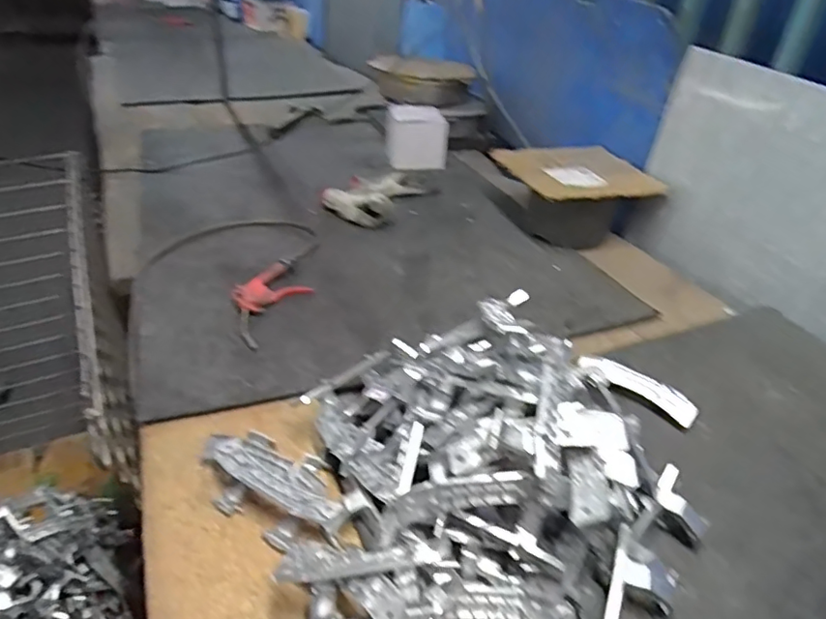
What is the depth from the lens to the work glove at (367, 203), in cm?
122.0
